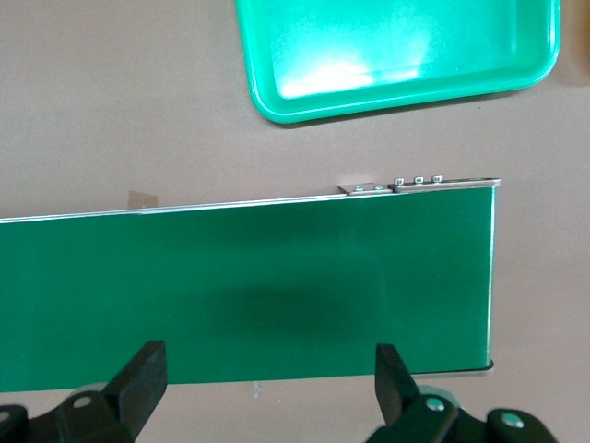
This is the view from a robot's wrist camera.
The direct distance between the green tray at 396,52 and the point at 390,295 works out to 20.9 centimeters.
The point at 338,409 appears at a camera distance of 38.3 centimeters.
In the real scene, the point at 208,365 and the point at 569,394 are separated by 37.0 centimeters, point to point.
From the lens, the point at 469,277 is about 27.8 centimeters away.
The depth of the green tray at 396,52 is 31.0 centimeters.
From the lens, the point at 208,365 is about 29.6 centimeters away.
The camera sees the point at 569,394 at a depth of 37.0 centimeters.
